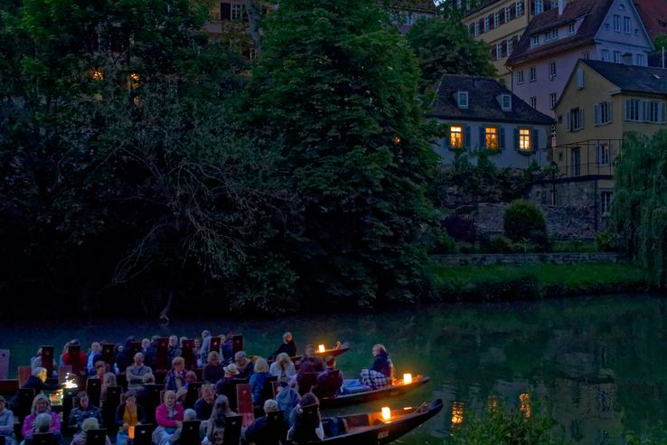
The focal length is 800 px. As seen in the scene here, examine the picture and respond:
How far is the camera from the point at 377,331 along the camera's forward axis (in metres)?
23.9

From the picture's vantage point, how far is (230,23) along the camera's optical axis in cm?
3438

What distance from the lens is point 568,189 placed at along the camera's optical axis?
141ft

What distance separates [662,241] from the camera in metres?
31.2

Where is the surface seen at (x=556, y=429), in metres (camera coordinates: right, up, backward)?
(3.45, -3.20, -12.16)

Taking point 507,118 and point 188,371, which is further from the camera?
point 507,118

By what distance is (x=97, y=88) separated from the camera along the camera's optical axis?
2375 centimetres

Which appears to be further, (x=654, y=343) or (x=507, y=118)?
(x=507, y=118)

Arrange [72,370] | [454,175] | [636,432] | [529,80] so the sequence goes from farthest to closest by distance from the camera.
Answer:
[529,80]
[454,175]
[72,370]
[636,432]

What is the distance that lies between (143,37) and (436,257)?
14.7 m

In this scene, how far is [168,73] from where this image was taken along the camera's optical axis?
83.7ft

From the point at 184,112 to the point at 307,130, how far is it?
4.27 m

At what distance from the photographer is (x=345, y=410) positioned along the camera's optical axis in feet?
46.1

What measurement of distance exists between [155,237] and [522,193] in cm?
2593

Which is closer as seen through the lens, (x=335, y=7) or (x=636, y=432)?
(x=636, y=432)

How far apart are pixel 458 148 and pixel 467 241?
9.12 m

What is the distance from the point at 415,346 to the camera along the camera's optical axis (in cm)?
2106

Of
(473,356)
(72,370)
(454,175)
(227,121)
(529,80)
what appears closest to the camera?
(72,370)

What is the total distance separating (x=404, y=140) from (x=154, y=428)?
62.4ft

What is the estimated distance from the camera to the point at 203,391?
1165 centimetres

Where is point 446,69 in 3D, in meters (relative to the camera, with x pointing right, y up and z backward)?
(7.17, 9.76, -50.60)

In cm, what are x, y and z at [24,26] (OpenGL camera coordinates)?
(-904, 574, -2392)

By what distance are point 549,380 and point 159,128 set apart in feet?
42.2
